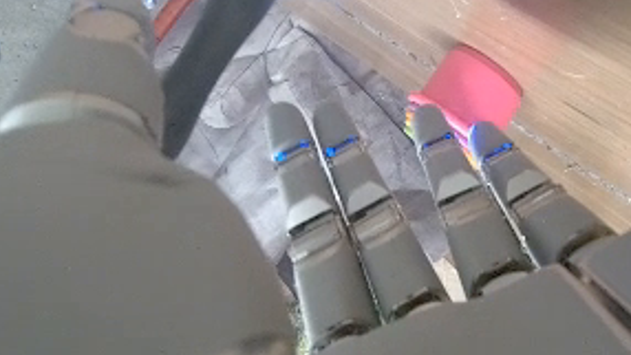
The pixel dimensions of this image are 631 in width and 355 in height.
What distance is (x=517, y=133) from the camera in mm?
415

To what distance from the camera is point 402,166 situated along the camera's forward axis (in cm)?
71.6

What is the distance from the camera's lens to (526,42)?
219 millimetres

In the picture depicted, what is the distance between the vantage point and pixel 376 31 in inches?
18.02

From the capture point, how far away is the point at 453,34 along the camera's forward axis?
288 millimetres

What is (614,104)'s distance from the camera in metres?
0.206

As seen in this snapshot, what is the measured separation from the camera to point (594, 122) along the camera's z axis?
24.5 centimetres

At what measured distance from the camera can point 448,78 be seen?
0.948 feet

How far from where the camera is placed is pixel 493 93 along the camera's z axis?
28.0 cm
